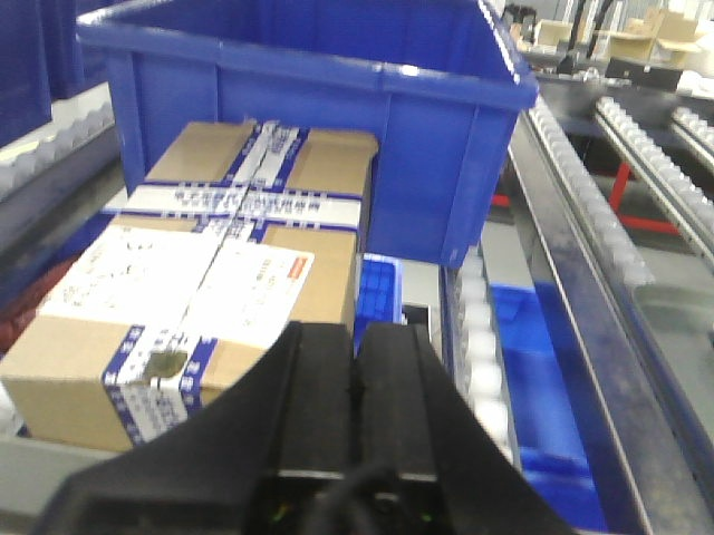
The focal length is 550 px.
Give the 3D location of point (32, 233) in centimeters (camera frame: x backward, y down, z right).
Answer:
(-50.4, -0.9, -28.3)

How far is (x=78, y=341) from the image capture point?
0.27m

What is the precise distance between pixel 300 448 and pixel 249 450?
1.1 cm

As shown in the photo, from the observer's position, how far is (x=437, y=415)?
8.8cm

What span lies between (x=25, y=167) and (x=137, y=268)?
34.6 cm

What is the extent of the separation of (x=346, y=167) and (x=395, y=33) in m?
0.47

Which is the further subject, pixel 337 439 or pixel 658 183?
pixel 658 183

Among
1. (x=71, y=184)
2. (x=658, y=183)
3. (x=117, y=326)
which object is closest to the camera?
(x=117, y=326)

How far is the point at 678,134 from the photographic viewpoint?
1.11 meters

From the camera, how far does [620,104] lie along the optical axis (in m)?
1.15

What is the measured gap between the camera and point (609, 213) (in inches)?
23.66

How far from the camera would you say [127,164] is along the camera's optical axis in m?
0.47

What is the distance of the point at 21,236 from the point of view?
49.1 cm

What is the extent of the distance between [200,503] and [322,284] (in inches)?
9.31

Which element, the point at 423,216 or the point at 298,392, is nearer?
the point at 298,392

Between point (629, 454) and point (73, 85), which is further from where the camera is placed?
point (73, 85)

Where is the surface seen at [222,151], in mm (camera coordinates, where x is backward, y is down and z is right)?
(-402, -67, -89)

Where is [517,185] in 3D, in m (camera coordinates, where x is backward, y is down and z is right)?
(-0.673, -0.070, 0.210)

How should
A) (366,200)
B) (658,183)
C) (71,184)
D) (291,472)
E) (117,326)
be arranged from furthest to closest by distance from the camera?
(658,183) → (71,184) → (366,200) → (117,326) → (291,472)

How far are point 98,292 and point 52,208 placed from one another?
0.29 meters

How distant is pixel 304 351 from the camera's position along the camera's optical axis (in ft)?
0.35

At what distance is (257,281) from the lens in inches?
11.37

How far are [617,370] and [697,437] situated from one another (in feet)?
0.22
